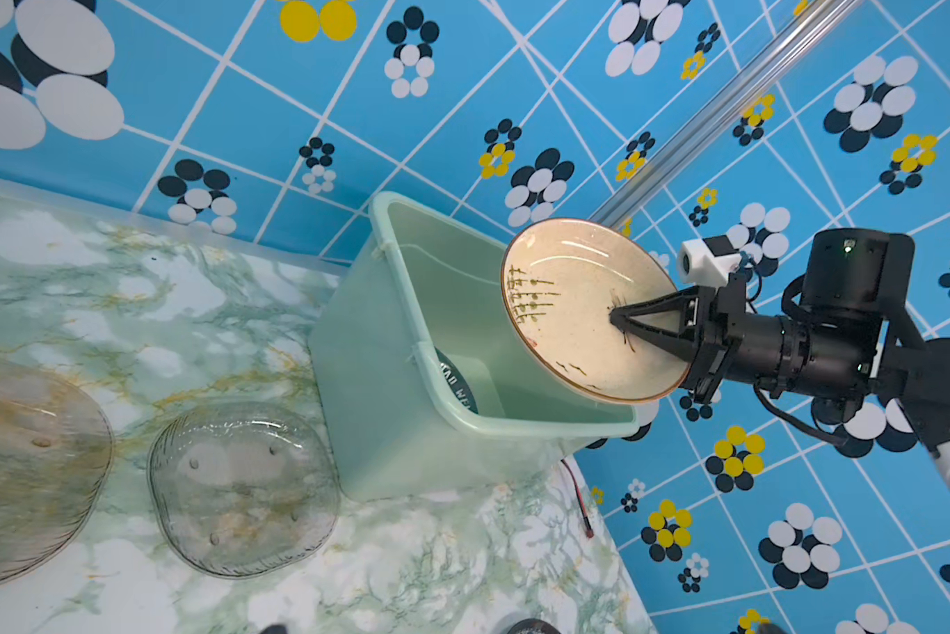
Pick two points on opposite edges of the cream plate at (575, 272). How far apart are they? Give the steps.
Physical size ≈ 17.9 cm
Opposite edges: (520, 233), (675, 388)
Size in pixels = sqrt((675 - 520)^2 + (388 - 233)^2) = 219 px
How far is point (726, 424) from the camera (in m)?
0.757
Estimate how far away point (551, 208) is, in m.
0.826
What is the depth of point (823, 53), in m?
0.685
